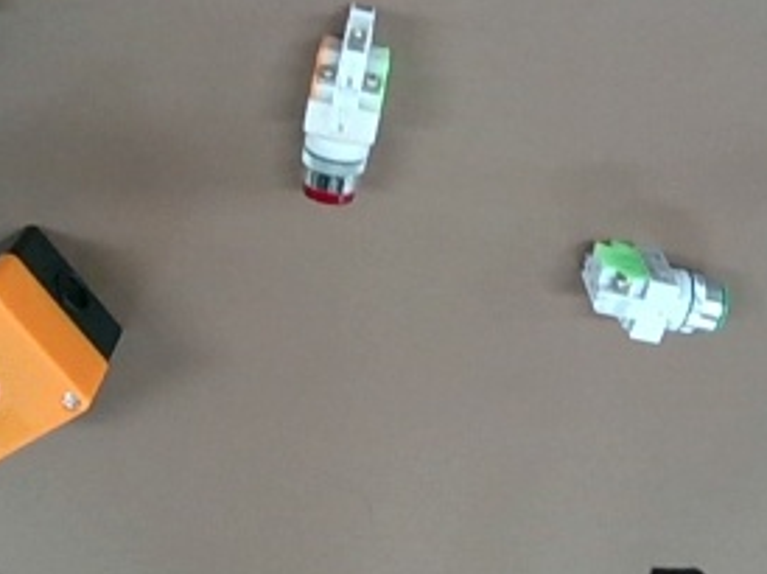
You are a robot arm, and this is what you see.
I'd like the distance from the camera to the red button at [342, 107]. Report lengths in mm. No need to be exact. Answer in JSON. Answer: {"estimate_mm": 446}
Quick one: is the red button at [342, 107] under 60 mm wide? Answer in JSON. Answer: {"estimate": true}
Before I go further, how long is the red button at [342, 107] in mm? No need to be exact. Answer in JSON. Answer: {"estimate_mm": 83}
